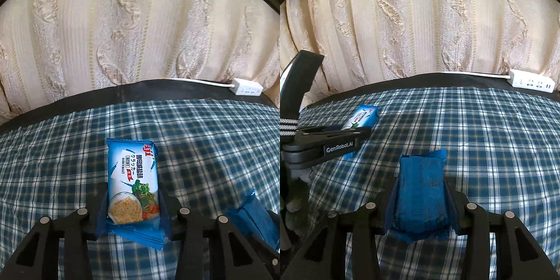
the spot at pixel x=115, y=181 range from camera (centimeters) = 10.7
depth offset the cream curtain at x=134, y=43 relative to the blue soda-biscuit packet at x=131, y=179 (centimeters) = 10.2
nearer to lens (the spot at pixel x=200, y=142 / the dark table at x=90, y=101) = spot at pixel x=200, y=142
